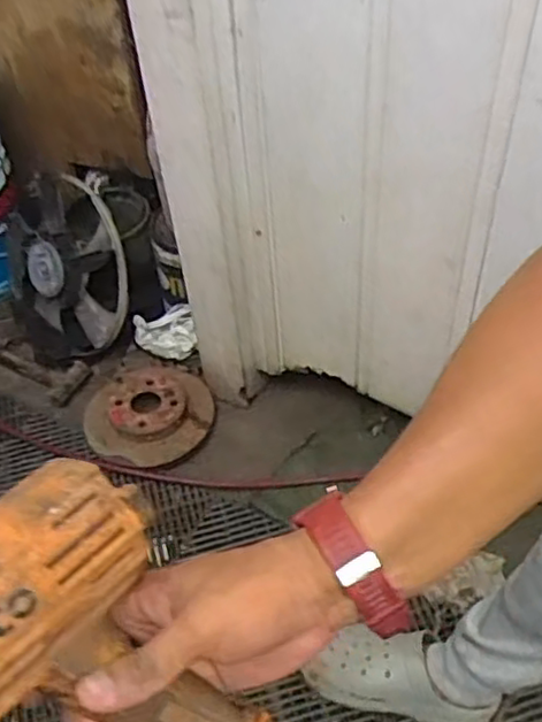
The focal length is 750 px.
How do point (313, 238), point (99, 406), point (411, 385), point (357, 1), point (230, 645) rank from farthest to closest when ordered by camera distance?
point (99, 406)
point (411, 385)
point (313, 238)
point (357, 1)
point (230, 645)

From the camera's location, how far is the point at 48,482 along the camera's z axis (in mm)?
350

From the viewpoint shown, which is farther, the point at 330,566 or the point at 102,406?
the point at 102,406

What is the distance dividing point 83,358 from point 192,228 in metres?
0.464

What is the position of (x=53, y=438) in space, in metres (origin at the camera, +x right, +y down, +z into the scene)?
(-0.402, 0.144, 1.374)

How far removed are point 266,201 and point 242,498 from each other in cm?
50.3

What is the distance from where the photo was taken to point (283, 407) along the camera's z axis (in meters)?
1.352

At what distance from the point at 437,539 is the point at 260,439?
0.961m

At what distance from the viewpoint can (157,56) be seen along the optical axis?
2.983ft

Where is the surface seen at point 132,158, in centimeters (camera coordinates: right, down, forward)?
(-27.3, -40.0, 149.7)

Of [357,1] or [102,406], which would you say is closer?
[357,1]

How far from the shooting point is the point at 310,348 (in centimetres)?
126.6

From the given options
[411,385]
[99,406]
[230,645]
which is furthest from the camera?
[99,406]

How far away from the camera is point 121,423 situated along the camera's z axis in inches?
51.77

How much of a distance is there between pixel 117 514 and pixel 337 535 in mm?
111

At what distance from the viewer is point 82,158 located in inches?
58.68

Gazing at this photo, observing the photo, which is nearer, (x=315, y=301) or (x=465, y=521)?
(x=465, y=521)

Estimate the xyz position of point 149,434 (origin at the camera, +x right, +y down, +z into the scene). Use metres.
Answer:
(-0.215, 0.129, 1.310)

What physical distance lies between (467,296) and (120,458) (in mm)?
652

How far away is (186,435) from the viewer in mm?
1320

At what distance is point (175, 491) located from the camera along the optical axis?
128.4 cm

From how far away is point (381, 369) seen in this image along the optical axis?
1.233 meters

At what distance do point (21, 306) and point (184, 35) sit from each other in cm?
82.0
